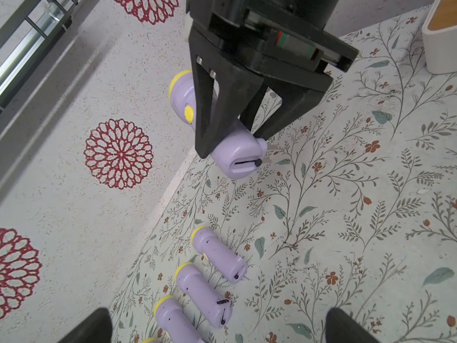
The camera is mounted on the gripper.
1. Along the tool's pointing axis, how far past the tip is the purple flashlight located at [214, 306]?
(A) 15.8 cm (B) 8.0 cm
(A)
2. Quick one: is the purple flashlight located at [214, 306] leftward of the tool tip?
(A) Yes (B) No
(A)
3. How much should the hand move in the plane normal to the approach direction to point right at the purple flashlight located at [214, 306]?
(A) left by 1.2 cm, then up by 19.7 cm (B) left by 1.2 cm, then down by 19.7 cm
(B)
